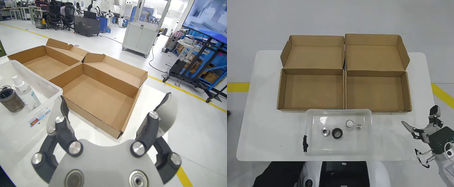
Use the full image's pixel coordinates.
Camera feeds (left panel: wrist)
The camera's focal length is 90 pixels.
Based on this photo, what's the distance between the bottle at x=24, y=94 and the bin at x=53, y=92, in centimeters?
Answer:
Approximately 7.4 cm
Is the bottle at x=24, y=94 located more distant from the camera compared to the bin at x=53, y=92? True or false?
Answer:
False
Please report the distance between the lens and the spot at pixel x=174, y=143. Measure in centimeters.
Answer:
Approximately 85.0 cm
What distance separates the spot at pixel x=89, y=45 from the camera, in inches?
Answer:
Approximately 99.5 in
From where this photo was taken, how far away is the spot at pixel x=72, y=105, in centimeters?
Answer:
Approximately 30.0 cm
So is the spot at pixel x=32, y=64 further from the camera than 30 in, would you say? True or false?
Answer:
False
